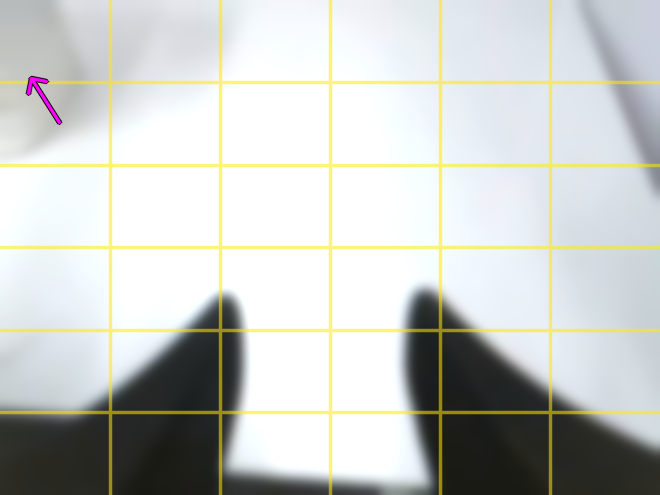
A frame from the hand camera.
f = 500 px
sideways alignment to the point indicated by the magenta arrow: 21.5 cm to the left
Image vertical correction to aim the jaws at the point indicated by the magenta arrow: up
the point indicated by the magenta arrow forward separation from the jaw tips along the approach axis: 30.0 cm
